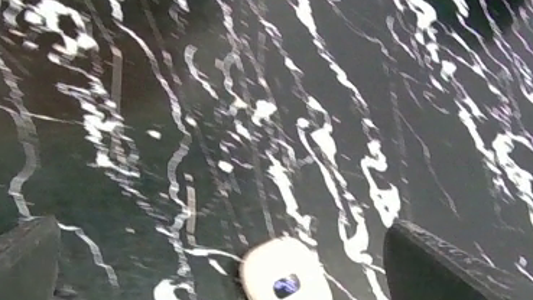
end effector to the cream charging case near (285, 283) axial (cm) ... 6.8
left or right the cream charging case near (285, 283) ... right
